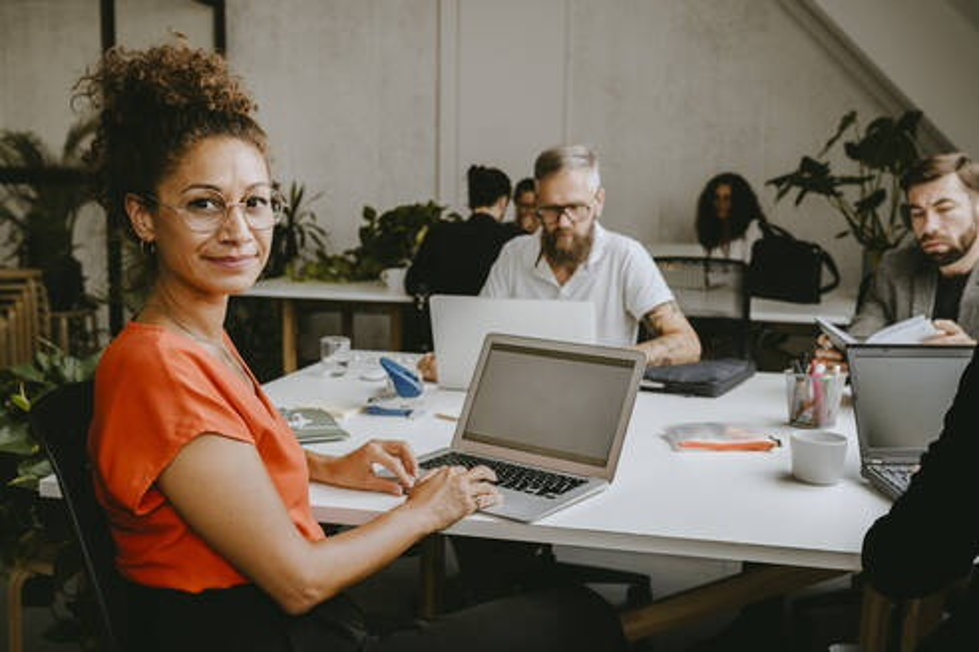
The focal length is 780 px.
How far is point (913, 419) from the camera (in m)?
1.48
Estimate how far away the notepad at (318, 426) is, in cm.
167.1
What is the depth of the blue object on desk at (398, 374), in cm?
190.2
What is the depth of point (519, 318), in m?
1.88
